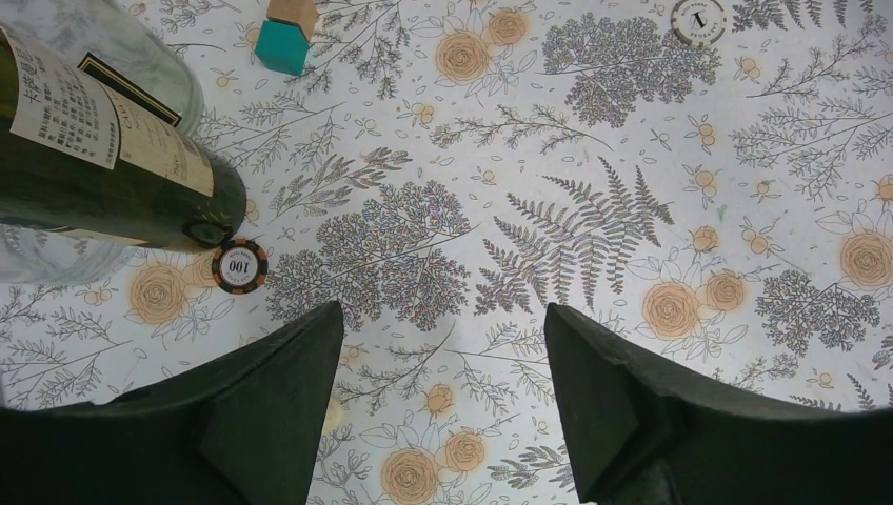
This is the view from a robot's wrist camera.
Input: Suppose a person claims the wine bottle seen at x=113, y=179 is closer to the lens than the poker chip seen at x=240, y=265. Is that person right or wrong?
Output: Right
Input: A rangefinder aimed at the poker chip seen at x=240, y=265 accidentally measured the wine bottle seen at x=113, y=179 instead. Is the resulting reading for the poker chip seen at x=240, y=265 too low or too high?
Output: Too low
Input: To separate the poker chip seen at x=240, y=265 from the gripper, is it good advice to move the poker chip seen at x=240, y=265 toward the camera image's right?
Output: No
